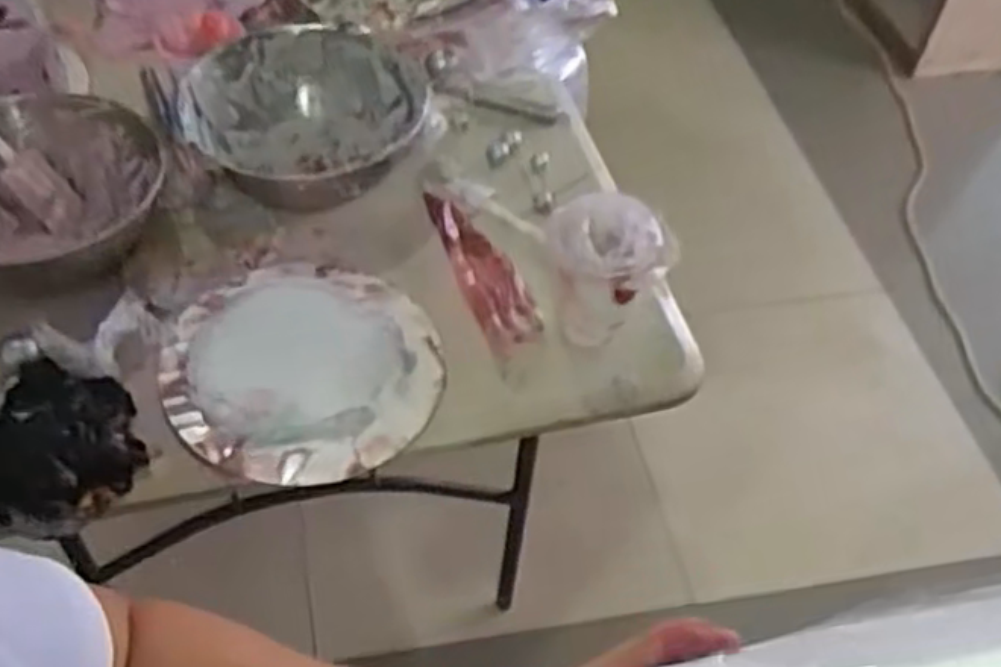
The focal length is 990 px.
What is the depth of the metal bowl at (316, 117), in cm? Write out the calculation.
Endpoints: (176, 107), (428, 107)
True size ≈ 25.8 cm
Size in pixels = 428 - 176 = 252 px
Distance = focal length * true size / size in pixels = 990 * 25.8 / 252 = 101.4 cm
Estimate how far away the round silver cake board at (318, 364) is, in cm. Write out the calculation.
Endpoints: (157, 377), (445, 377)
True size ≈ 25.8 cm
Size in pixels = 445 - 157 = 288 px
Distance = focal length * true size / size in pixels = 990 * 25.8 / 288 = 88.7 cm
